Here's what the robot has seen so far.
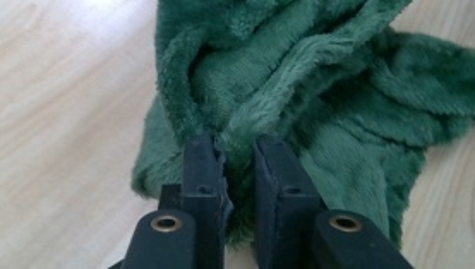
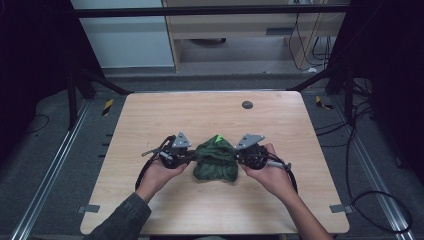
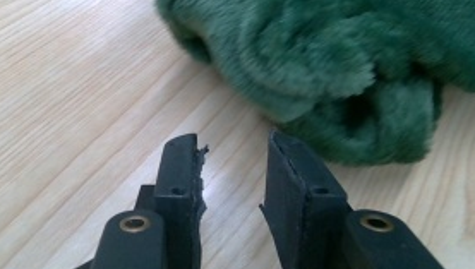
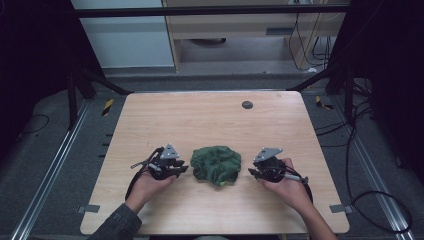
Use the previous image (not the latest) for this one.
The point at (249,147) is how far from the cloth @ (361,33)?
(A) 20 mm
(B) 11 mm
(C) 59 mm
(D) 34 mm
C
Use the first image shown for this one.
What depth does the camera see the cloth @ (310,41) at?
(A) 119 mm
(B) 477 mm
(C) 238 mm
A
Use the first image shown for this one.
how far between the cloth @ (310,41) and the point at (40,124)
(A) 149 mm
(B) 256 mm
A
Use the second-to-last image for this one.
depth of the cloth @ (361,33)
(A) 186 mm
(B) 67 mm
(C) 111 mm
C
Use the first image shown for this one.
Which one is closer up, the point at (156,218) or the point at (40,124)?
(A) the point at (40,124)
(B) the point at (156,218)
B
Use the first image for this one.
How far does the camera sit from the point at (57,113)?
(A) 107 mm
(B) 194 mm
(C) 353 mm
B
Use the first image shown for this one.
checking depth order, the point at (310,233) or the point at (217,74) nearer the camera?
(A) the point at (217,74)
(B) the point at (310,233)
B
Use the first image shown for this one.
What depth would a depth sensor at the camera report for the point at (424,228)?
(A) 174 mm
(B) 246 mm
A
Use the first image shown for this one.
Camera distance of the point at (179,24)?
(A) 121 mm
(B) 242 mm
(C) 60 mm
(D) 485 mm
A
